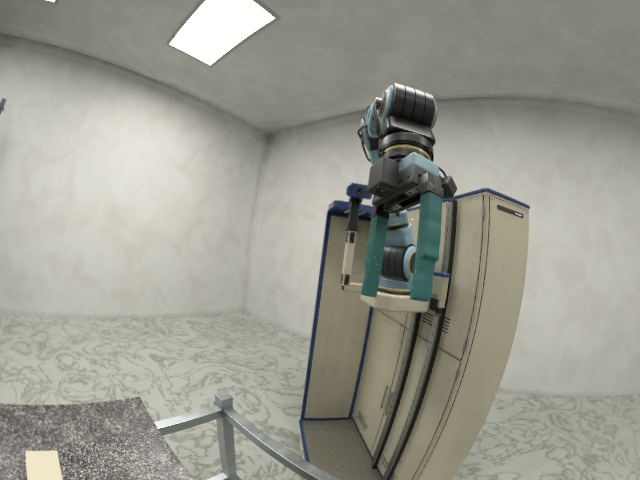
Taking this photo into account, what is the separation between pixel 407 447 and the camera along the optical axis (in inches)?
25.95

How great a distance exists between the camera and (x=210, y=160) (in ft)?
10.64

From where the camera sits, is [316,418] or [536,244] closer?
[316,418]

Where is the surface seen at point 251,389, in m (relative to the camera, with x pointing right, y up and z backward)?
(-0.565, -1.233, -1.692)

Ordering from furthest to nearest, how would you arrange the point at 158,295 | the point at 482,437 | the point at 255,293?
the point at 255,293
the point at 158,295
the point at 482,437

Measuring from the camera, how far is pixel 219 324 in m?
3.08

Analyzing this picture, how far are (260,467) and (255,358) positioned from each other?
1.46 metres

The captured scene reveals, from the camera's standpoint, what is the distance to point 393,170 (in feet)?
0.81

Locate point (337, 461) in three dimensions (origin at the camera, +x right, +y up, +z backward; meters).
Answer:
(0.088, -1.118, -0.866)

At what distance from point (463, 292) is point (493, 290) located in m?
0.10

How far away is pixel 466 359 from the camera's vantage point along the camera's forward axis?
564mm

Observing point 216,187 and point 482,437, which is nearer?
point 482,437

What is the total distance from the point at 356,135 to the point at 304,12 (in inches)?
70.35

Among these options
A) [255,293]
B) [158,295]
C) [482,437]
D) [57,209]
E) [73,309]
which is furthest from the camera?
[255,293]

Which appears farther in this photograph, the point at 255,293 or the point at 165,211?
the point at 255,293

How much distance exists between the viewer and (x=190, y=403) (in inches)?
50.89

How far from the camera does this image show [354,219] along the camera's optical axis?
96.5 centimetres

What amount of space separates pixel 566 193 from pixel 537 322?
51.58 inches

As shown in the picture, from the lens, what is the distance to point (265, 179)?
397.3 cm

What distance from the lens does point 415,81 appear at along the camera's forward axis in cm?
217.1

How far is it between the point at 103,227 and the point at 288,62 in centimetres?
286.3

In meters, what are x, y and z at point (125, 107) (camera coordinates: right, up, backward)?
(-2.452, 1.670, -2.046)

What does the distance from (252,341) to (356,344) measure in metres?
1.90
